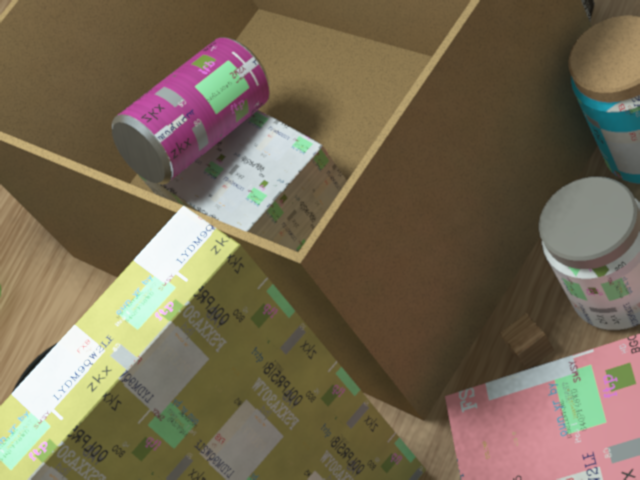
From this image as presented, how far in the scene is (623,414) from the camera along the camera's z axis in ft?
3.228

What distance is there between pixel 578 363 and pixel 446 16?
1.064 ft

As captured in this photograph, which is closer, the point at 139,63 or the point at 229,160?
the point at 229,160

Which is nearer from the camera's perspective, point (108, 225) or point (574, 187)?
point (574, 187)

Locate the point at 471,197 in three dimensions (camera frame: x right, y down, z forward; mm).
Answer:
(106, -30, 1032)

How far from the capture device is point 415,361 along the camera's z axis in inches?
40.96

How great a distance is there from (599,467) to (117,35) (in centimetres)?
56.9

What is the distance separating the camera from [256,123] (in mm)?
1217

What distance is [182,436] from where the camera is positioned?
86.2 centimetres

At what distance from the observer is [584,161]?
113.6 centimetres

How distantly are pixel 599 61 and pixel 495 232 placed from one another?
14.2cm

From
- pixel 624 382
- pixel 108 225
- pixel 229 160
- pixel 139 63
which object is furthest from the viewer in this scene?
pixel 139 63

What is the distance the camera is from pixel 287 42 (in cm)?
135.0

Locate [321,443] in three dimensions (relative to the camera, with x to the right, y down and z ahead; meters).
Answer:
(0.001, 0.132, 0.954)

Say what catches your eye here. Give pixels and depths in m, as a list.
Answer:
- jar [596, 250]: 0.975 m

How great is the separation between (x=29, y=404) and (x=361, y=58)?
573 mm

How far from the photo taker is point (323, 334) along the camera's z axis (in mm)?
1027

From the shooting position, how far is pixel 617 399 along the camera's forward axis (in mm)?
992
